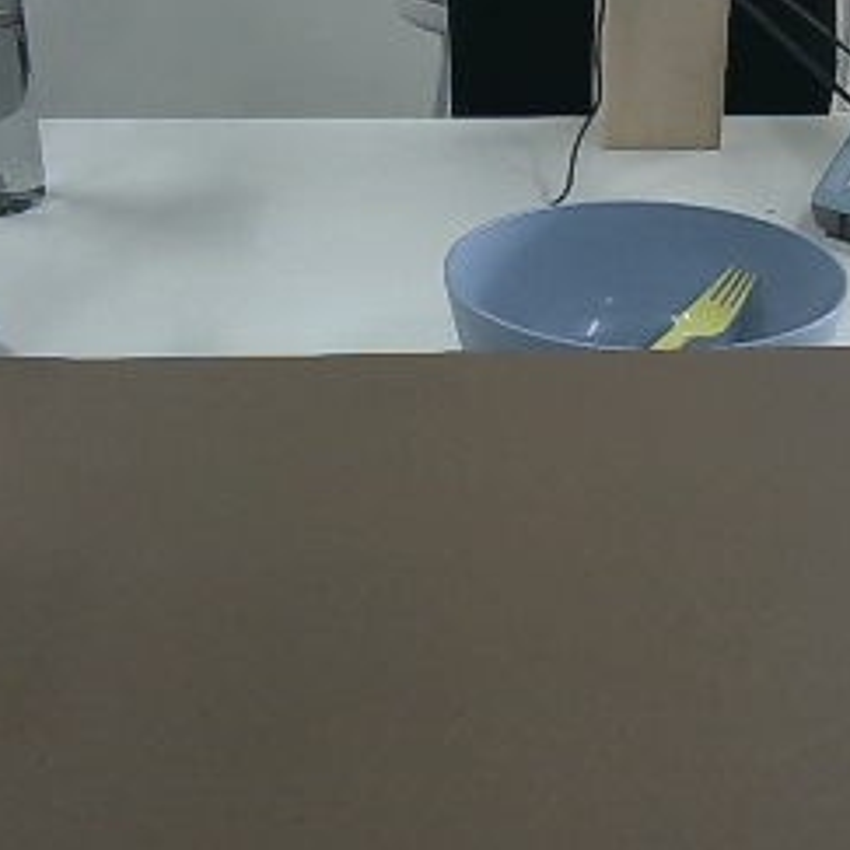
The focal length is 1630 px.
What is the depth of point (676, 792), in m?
0.438
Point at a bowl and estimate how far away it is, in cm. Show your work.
Pixel: (557, 278)
Edges: (445, 276), (844, 276)
Size in the image = 844 - 445 = 399 px
Physical size: about 19.6 cm
Distance from the camera = focal length * physical size / size in the image = 1630 * 19.6 / 399 = 80.1 cm
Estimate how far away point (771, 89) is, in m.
1.389
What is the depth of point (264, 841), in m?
0.417
